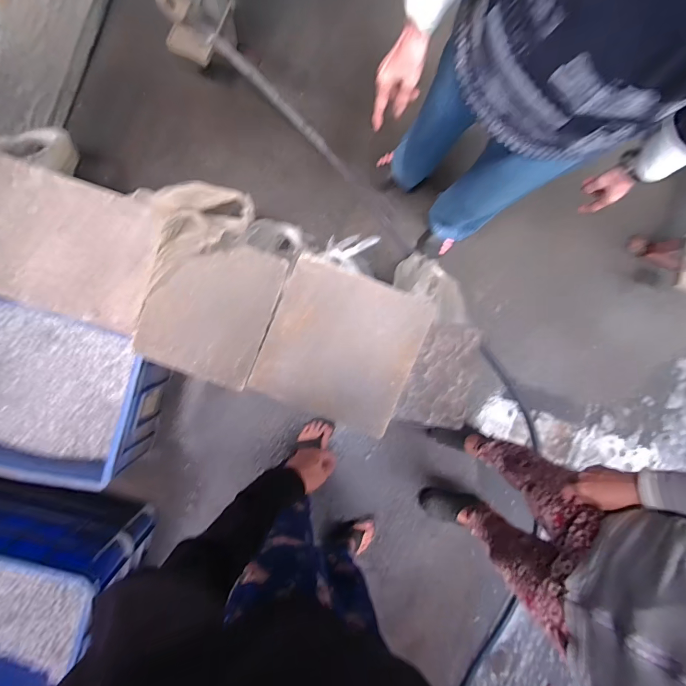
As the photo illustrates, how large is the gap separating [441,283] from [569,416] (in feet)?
2.540

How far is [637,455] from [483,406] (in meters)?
0.667

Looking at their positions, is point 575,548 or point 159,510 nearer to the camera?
point 575,548

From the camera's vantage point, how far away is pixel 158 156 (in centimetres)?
122.2

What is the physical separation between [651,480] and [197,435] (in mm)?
1206

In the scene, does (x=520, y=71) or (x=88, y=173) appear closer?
(x=520, y=71)

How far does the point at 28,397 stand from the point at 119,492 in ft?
1.284

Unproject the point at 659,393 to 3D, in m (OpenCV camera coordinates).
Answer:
(1.250, 0.198, 1.444)

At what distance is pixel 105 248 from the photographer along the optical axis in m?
0.888

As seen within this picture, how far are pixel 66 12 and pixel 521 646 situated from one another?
2.685 m

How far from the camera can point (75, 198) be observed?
2.796 ft

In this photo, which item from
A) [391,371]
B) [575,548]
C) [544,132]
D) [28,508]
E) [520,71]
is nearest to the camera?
[520,71]

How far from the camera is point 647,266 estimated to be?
4.544 ft

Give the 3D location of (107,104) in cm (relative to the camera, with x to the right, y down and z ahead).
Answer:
(-76.3, -77.3, 118.5)

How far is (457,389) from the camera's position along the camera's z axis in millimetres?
1073

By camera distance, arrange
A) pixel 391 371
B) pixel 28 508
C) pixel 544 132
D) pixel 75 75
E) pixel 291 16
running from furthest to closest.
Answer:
1. pixel 291 16
2. pixel 75 75
3. pixel 28 508
4. pixel 391 371
5. pixel 544 132

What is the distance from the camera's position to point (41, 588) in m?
1.104

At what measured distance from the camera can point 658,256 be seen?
4.335 ft

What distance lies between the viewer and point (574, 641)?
1.843 feet

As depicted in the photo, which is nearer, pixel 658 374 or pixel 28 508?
pixel 28 508

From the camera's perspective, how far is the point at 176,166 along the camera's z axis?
122.5 cm

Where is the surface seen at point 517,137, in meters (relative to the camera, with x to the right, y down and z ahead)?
(0.278, -0.327, 0.583)

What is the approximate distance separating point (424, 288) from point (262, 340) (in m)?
0.482
